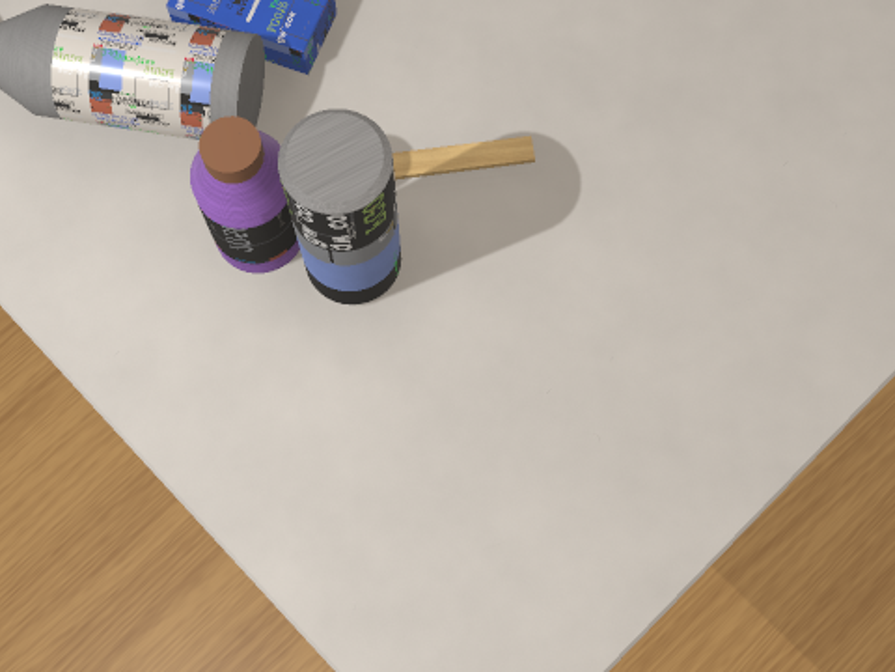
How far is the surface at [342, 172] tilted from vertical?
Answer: 90°
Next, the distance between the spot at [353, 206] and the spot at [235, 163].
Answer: 0.070m
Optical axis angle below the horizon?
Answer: 72°
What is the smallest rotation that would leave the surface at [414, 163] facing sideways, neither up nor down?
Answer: 89°
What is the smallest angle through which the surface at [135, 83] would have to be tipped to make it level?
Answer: 36°
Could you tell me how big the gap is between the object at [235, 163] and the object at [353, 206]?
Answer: 0.004m
